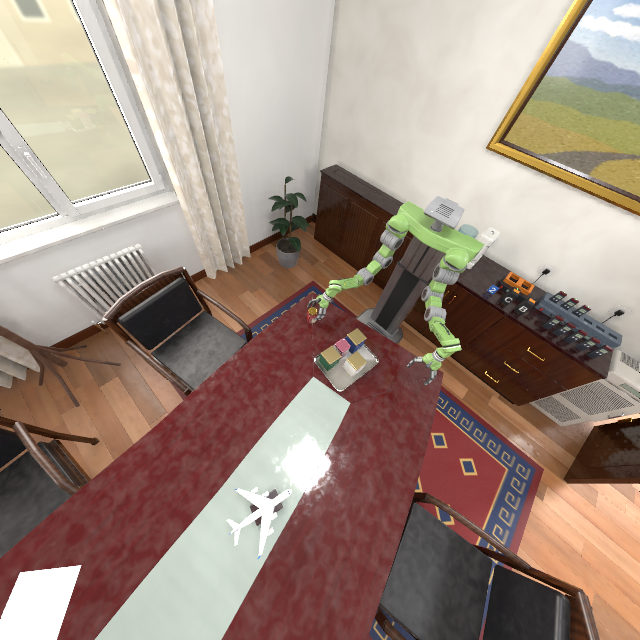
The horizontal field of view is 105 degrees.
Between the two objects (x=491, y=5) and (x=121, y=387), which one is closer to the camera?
(x=491, y=5)

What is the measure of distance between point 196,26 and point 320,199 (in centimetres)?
166.8

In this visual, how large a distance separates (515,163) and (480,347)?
4.750ft

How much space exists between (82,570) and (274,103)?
3.159 m

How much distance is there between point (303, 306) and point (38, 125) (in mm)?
3240

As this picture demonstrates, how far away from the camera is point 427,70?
1826mm

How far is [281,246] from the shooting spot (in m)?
2.903

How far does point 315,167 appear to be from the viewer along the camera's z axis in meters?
2.997

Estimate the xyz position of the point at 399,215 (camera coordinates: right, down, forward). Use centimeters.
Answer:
(47.1, -61.8, 145.5)

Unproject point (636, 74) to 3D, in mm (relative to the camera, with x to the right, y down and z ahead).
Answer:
(1628, -1262, 1264)

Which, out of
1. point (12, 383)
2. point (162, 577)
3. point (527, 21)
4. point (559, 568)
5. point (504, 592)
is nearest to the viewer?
point (162, 577)

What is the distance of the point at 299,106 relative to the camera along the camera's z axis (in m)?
2.337

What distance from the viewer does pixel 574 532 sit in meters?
1.877

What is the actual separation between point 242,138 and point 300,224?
850 millimetres

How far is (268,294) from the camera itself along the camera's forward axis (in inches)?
109.68

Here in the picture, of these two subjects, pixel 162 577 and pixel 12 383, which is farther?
pixel 12 383

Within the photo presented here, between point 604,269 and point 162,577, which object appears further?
point 604,269

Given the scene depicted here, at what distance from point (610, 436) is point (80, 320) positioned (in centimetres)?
465.7

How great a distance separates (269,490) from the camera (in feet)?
3.873

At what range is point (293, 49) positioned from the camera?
1985mm

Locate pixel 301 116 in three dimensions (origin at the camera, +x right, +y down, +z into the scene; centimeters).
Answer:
(-18.2, -200.3, 242.0)

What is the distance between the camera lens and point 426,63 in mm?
1808

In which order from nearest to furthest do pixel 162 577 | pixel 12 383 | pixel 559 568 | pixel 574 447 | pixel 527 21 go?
1. pixel 162 577
2. pixel 527 21
3. pixel 559 568
4. pixel 12 383
5. pixel 574 447
